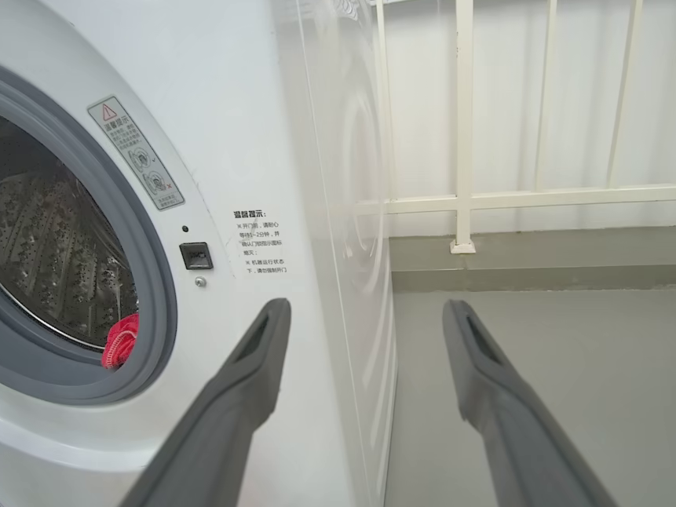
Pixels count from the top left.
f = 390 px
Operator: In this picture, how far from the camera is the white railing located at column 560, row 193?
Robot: 112.1 centimetres
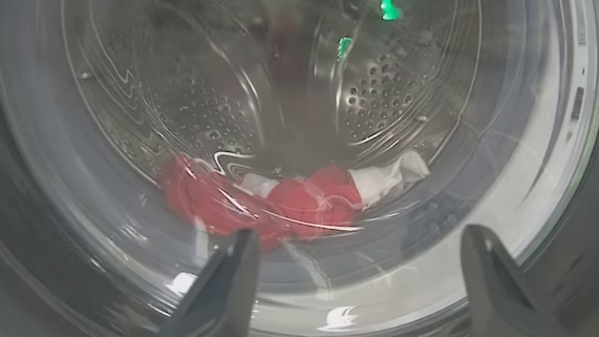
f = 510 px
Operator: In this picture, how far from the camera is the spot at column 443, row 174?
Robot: 36.8 centimetres
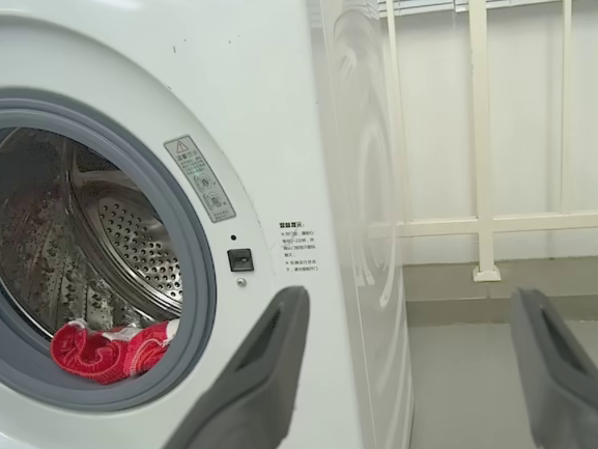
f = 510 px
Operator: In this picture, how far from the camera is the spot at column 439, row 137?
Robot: 142.9 centimetres
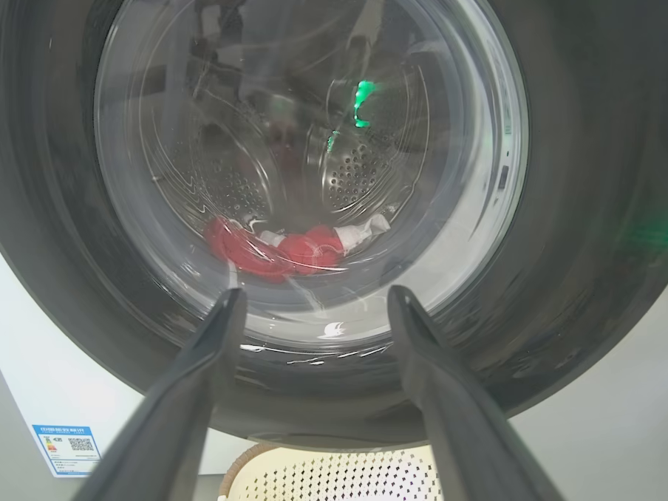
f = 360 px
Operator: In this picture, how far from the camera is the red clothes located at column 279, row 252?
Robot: 40.7 centimetres
